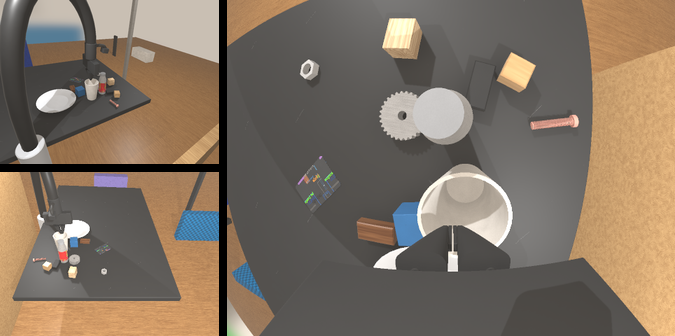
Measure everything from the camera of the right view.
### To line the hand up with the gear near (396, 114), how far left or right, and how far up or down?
6.3 cm to the left; 8.8 cm up

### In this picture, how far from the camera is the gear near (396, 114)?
23.0 cm

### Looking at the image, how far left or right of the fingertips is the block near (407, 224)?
5.1 cm to the left

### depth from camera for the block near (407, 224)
23.1 cm

